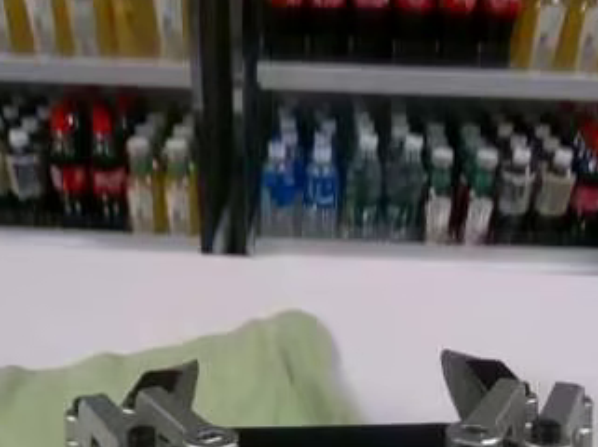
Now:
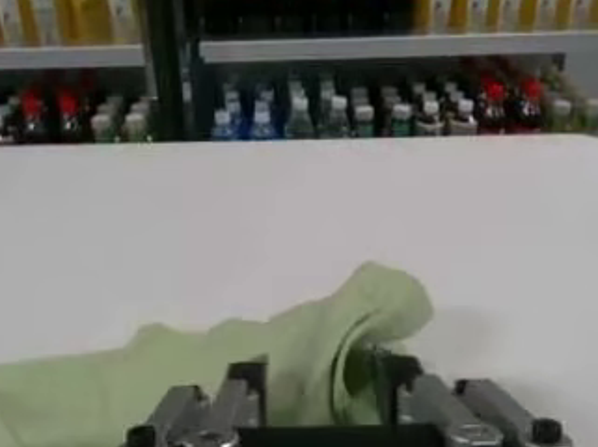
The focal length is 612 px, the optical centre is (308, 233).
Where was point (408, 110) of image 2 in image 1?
[495, 158]
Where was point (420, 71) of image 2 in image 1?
[506, 107]
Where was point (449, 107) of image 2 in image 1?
[542, 155]
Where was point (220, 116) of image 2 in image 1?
[274, 149]
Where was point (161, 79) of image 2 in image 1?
[209, 106]
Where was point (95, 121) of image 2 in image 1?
[131, 146]
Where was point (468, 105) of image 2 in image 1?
[566, 155]
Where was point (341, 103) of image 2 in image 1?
[417, 144]
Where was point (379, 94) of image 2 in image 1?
[458, 132]
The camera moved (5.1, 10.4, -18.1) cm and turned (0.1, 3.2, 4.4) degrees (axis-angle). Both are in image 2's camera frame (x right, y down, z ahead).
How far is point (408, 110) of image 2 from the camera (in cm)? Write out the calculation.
Match in image 1: (495, 158)
Lens distortion: small
Without the rotation = (495, 158) rotated by (-0.1, -3.2, -4.4) degrees = (452, 148)
Shift in x = 452 - 408 = 44 px
Pixels from centre = 452 - 308 = 144 px
Depth = (focal length * move right - pixels from centre * move ahead) / shift = (612 * 5.1 - 144 * (-18.1)) / 44 = (3121.2 - (-2606.4)) / 44 = 5727.6 / 44 = 130.2 cm
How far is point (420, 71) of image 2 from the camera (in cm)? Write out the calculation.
Match in image 1: (506, 107)
Lens distortion: small
Without the rotation = (506, 107) rotated by (-0.1, -3.2, -4.4) degrees = (459, 97)
Shift in x = 459 - 420 = 39 px
Pixels from centre = 459 - 308 = 151 px
Depth = (focal length * move right - pixels from centre * move ahead) / shift = (612 * 5.1 - 151 * (-18.1)) / 39 = (3121.2 - (-2733.1)) / 39 = 5854.3 / 39 = 150.1 cm
